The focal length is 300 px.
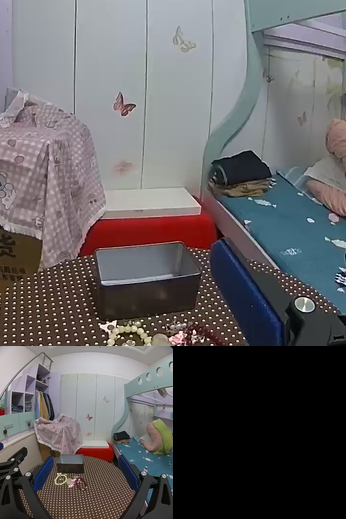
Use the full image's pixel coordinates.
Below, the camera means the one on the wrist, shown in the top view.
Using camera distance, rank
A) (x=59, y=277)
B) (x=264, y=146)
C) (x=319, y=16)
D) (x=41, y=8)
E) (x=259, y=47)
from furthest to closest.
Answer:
(x=264, y=146)
(x=259, y=47)
(x=41, y=8)
(x=319, y=16)
(x=59, y=277)

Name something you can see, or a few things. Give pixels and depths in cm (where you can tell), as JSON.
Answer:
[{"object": "bunk bed", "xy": [334, 235], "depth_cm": 125.6}, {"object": "open grey metal box", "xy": [147, 281], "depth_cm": 38.4}, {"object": "dark red bead bracelet", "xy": [207, 345]}, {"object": "pink checked cloth", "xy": [18, 172], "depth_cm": 86.7}, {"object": "red stool", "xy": [149, 230], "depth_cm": 151.5}]

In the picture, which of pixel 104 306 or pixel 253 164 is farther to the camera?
pixel 253 164

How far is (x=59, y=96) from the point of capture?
5.087 ft

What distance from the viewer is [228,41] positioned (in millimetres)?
1709

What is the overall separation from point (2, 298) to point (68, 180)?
29.36 inches

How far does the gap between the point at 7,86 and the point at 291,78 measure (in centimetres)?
178.4

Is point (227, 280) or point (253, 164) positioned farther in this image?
point (253, 164)

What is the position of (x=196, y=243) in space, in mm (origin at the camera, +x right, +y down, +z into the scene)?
(140, 382, 1616)

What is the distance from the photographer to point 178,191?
1814mm

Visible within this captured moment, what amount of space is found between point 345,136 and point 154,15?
128.3 cm

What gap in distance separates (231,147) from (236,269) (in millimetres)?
1833

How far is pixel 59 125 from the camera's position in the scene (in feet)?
4.17

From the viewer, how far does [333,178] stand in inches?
61.50

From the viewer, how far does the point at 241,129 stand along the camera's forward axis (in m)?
1.87

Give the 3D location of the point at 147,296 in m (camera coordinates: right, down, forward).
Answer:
(-0.027, 0.171, 0.392)

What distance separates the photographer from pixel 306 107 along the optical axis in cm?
196.2

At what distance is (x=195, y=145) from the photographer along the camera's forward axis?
1847 millimetres
